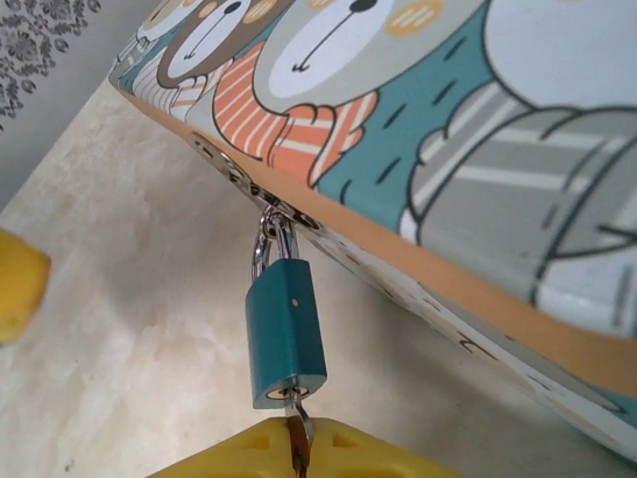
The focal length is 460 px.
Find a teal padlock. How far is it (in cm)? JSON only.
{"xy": [287, 353], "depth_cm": 8.3}
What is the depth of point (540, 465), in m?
0.089
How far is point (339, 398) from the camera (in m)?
0.124
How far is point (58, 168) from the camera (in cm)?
41.9
